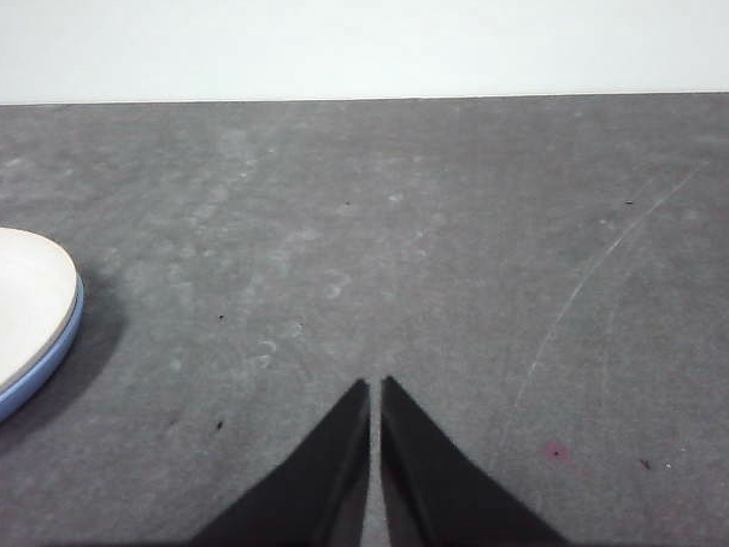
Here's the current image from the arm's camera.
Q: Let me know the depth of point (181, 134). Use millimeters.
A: 620mm
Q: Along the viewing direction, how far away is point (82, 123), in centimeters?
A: 66.6cm
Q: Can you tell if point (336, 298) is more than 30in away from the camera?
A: nope
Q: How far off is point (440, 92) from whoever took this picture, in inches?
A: 26.8in
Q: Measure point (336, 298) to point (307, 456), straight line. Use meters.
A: 0.262m
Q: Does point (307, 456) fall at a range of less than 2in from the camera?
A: nope
